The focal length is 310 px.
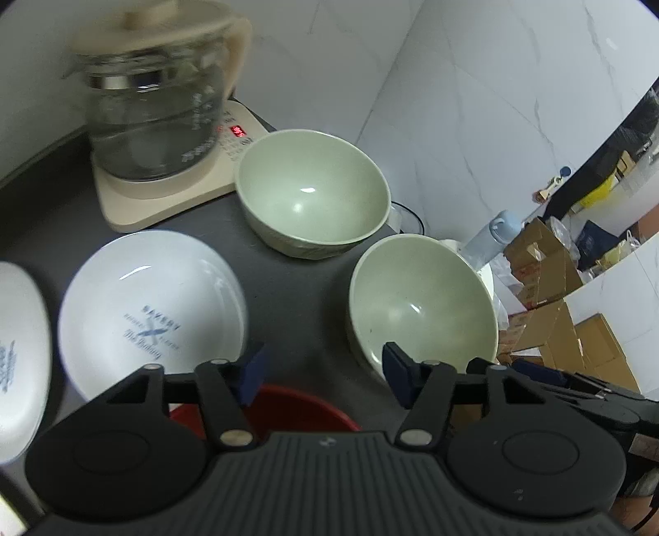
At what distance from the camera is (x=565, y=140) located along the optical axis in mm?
524

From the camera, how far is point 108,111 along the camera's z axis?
0.174m

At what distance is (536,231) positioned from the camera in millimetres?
1025

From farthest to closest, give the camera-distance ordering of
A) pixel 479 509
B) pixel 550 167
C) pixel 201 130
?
pixel 550 167, pixel 201 130, pixel 479 509

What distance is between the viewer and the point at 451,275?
0.941 ft

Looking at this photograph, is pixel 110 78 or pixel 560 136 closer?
pixel 110 78

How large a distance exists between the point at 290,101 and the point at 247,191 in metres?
0.408

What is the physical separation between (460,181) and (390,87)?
0.350 metres

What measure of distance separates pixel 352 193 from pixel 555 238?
3.780 feet

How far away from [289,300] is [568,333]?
2.968 feet

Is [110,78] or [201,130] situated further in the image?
[201,130]

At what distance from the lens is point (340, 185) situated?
33.1cm

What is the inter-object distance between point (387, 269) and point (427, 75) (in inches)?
27.68

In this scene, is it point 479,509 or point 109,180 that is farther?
point 109,180

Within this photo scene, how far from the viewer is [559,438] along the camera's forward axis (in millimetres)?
47

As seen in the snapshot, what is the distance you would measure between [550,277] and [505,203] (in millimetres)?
362

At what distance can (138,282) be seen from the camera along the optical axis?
24.1 cm

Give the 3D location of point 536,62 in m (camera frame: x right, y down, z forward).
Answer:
(0.487, -0.492, 0.459)

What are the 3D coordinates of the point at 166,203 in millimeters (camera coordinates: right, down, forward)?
(-164, -70, 271)

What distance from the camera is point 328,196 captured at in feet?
1.112

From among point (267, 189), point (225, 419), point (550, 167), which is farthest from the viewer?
point (550, 167)

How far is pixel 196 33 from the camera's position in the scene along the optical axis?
0.157 metres

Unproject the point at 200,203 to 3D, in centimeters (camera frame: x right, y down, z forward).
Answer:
(-13.9, -7.6, 30.7)
